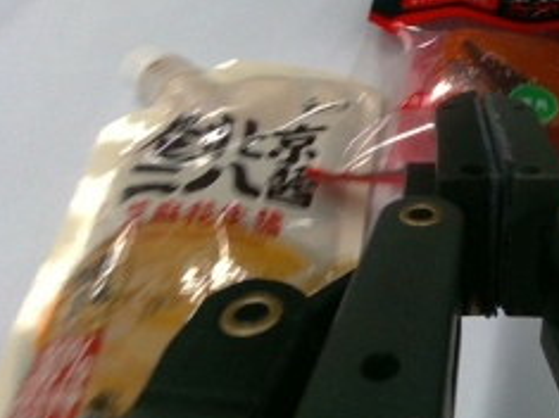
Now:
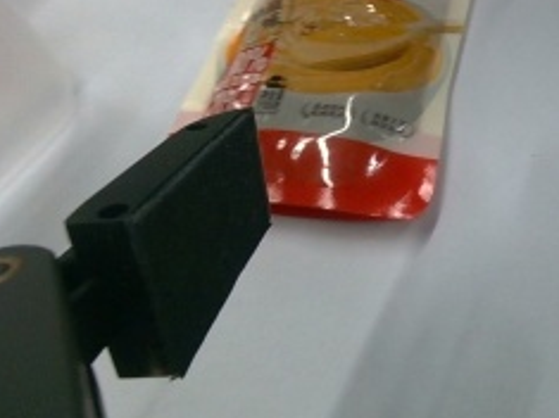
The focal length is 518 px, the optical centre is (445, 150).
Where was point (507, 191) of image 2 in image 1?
out of view
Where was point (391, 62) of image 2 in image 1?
hidden
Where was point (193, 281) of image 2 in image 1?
on the gripper
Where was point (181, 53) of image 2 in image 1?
out of view
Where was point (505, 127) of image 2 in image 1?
hidden
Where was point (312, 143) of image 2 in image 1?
out of view
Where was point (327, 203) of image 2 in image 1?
out of view
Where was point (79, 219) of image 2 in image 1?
on the gripper
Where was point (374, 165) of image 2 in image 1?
out of view
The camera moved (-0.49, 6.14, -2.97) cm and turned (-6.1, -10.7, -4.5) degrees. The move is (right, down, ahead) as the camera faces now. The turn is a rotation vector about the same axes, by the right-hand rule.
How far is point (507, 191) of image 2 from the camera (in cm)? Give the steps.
Match in image 1: out of view, so can't triangulate
Depth by eye: about 16.1 cm
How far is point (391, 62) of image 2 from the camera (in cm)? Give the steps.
Match in image 1: hidden, so can't triangulate
Depth by eye: about 17.1 cm
